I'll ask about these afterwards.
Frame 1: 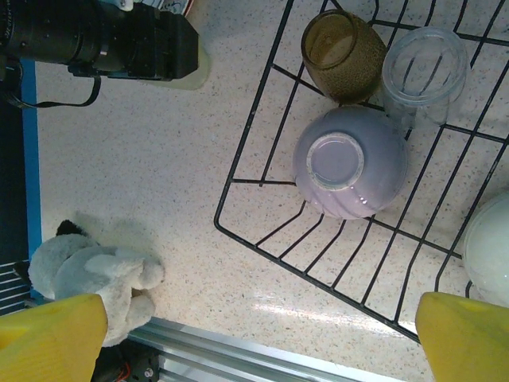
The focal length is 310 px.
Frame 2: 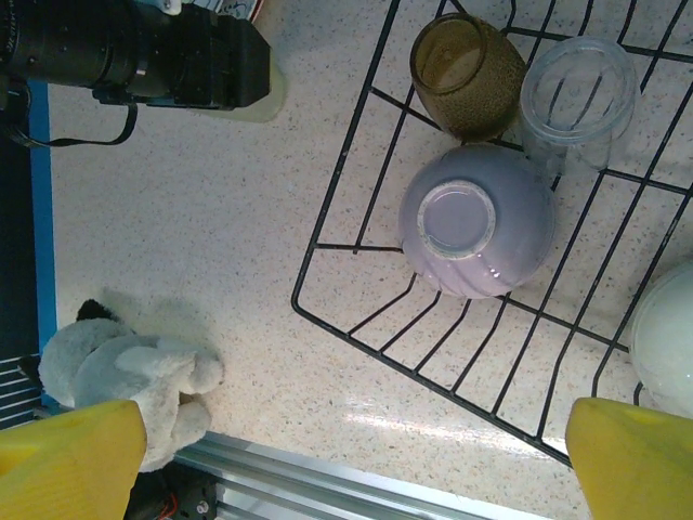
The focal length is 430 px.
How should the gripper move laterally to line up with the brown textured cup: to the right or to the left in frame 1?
right

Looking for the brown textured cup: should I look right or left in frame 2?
right

